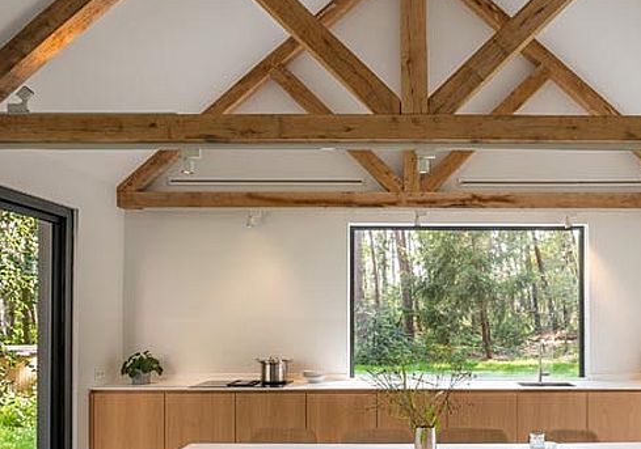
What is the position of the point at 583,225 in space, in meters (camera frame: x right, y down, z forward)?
(2.44, 0.01, 7.10)

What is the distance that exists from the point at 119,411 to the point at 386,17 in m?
3.81

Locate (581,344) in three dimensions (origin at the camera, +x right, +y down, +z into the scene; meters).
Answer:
(2.43, 1.12, 7.11)

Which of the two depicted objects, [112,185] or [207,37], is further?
[112,185]

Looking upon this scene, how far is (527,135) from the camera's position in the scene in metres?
4.33

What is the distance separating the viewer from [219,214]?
292 inches

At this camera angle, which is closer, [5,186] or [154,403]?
[5,186]

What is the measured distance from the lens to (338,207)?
709 centimetres

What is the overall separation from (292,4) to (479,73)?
116 centimetres

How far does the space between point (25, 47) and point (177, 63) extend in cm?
140

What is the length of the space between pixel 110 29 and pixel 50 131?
92 centimetres

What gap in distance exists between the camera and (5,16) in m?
4.53

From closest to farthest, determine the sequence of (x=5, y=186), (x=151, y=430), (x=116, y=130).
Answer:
(x=116, y=130)
(x=5, y=186)
(x=151, y=430)

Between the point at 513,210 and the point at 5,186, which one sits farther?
the point at 513,210

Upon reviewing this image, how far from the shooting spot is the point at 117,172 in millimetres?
6896

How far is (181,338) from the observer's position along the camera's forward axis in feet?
24.1

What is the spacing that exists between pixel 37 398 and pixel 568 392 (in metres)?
4.15

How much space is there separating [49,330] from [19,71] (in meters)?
2.31

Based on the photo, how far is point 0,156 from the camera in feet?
17.6

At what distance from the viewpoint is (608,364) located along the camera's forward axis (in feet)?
22.8

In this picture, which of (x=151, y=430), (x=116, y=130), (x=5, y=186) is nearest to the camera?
(x=116, y=130)

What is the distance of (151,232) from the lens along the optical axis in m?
7.43

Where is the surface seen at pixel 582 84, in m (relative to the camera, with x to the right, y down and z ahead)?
(2.18, -1.17, 6.42)
